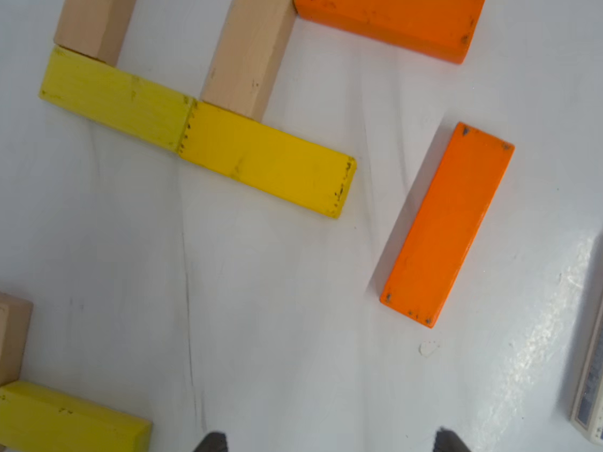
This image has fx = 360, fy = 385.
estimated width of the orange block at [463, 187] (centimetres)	3
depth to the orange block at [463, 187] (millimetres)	169
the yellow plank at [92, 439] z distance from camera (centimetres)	20
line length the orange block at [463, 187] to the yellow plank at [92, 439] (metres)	0.23
